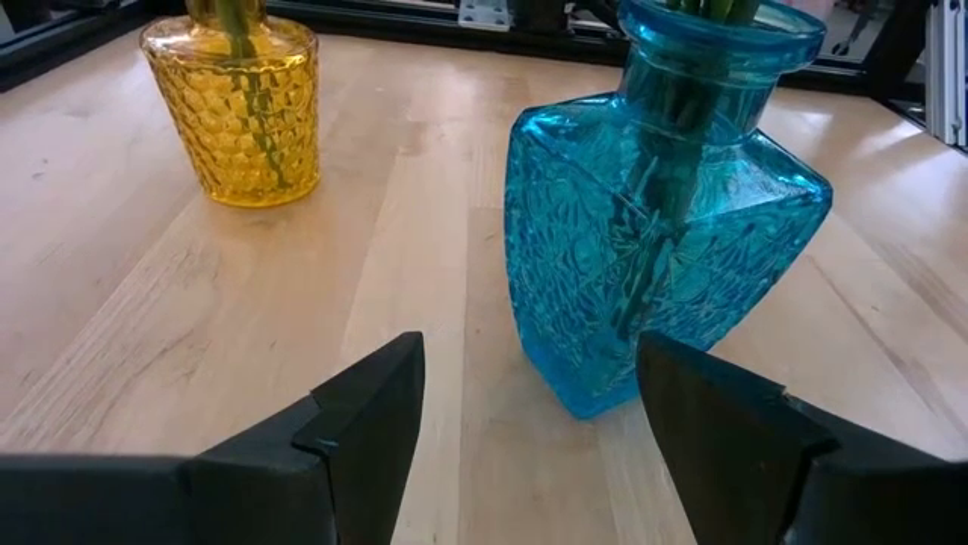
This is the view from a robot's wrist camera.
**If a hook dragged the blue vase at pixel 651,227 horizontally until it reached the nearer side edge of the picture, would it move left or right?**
Right

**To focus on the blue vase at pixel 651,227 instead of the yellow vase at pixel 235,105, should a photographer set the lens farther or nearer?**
Nearer

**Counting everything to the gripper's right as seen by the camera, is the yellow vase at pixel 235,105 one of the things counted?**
No

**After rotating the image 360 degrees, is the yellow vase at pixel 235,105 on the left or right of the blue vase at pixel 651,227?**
Left

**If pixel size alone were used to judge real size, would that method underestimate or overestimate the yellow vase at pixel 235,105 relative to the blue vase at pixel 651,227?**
Underestimate

